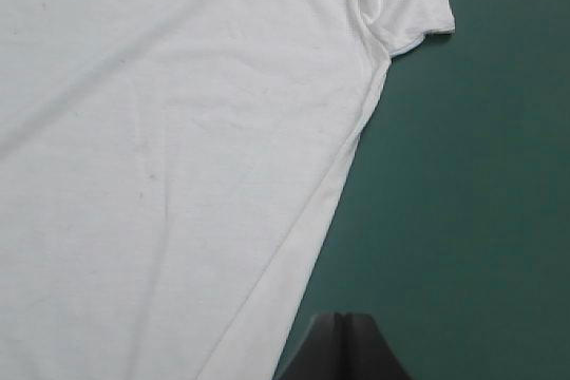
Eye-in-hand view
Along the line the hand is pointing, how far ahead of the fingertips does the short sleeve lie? Approx. 359 millimetres.
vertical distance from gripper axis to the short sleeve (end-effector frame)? 75 millimetres up.
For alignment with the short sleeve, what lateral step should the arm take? 49 millimetres to the right.
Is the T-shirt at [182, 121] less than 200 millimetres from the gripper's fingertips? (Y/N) N.
